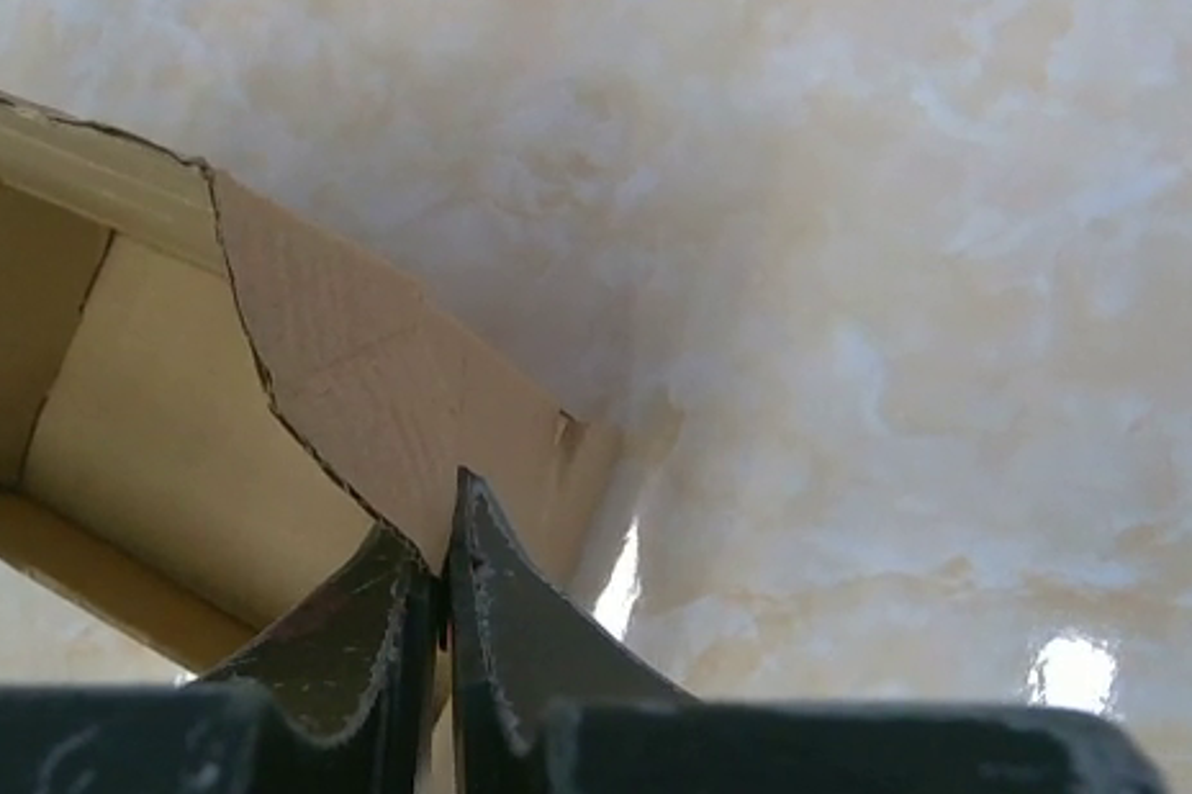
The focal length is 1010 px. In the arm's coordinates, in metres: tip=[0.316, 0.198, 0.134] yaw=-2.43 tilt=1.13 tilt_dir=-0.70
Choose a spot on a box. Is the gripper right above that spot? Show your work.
Box: at (168, 397)
Going straight down, the gripper lands at: (600, 540)
Offset right in the image ≈ -0.128 m
Offset up in the image ≈ 0.043 m
Image right, in the arm's axes = (cos(yaw), sin(yaw)) = (cos(-2.43), sin(-2.43)) = (-0.757, -0.653)
Image up, in the arm's axes = (-sin(yaw), cos(yaw)) = (0.653, -0.757)
Move = offset right * image right + offset up * image up = -0.128 * (-0.757, -0.653) + 0.043 * (0.653, -0.757) = (0.125, 0.051) m
New position = tip + move = (0.316, 0.198) + (0.125, 0.051) = (0.441, 0.249) m
Length of the move = sqrt(0.125^2 + 0.051^2) = 0.135 m
Lined up (within 0.02 m)? 0.135 >= 0.02, so no
